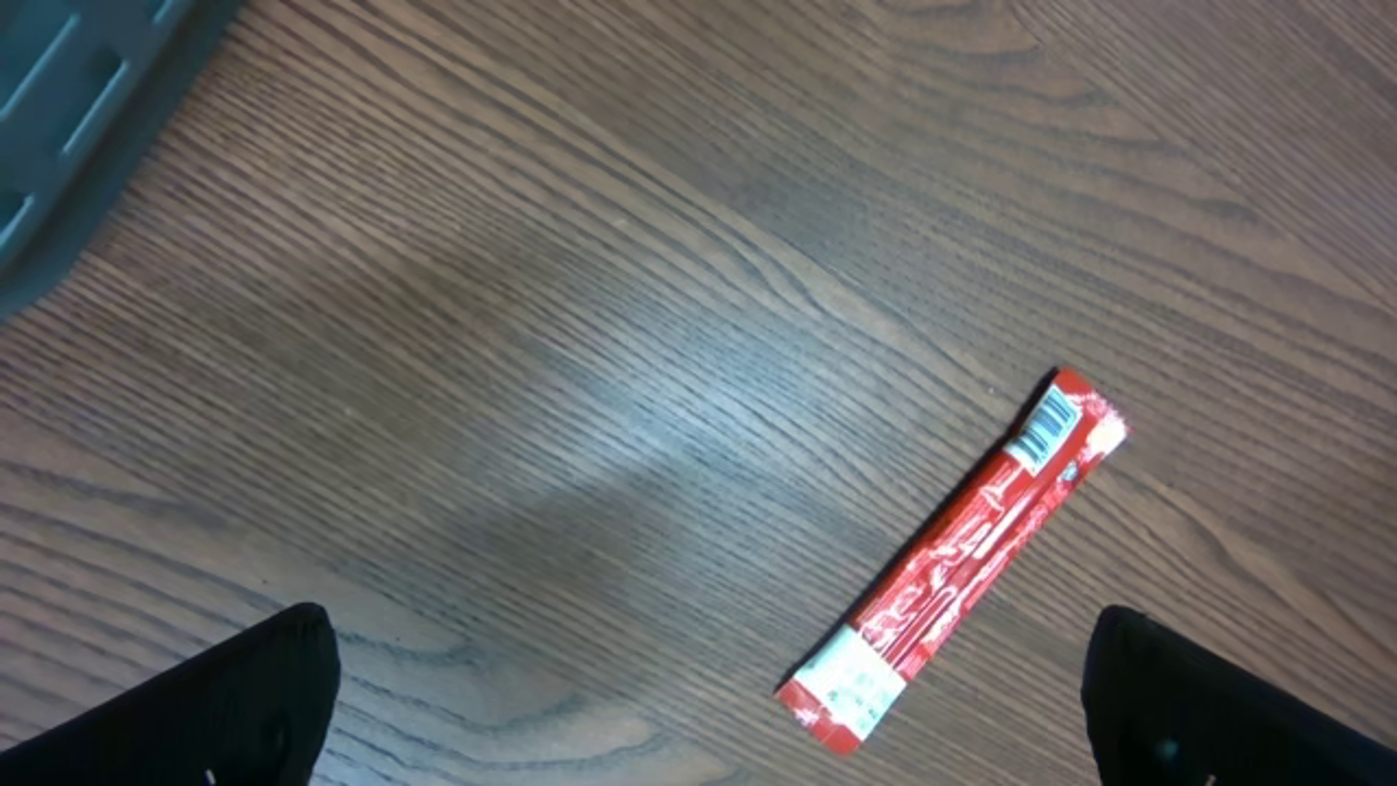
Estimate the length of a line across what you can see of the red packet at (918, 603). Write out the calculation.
Real size ≈ 15.6 cm
Endpoints: (809, 728), (1100, 396)
Apparent size = √((1100 − 809)² + (728 − 396)²) = 441 px
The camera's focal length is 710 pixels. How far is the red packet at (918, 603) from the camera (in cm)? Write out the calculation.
Distance from the camera = focal length × real size ÷ apparent size = 710 × 15.6 ÷ 441 = 25.1 cm
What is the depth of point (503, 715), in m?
0.217
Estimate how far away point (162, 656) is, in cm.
19.7
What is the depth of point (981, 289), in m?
0.258
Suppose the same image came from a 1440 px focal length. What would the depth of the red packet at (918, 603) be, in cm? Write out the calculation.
Distance from the camera = focal length × real size ÷ apparent size = 1440 × 15.6 ÷ 441 = 50.9 cm
